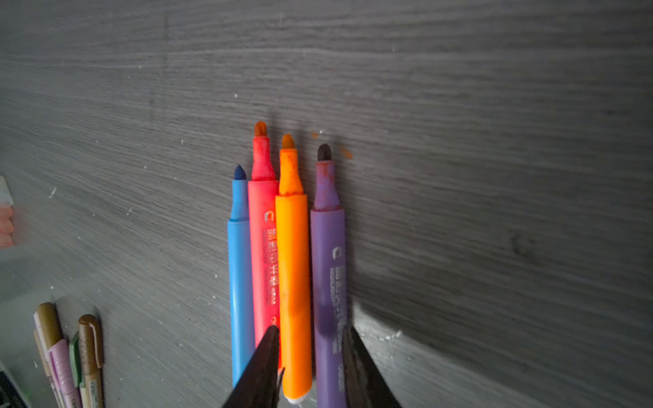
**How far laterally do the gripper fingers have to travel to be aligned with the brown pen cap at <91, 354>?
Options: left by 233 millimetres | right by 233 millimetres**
left by 233 millimetres

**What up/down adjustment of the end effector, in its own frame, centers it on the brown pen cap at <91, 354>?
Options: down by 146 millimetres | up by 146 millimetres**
down by 146 millimetres

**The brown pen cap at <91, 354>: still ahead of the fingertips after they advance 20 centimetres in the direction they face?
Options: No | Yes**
No

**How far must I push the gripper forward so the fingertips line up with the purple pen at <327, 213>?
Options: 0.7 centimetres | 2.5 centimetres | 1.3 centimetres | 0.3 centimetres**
2.5 centimetres

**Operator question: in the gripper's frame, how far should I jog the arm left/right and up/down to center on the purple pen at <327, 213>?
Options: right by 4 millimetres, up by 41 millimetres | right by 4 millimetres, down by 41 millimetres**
right by 4 millimetres, up by 41 millimetres

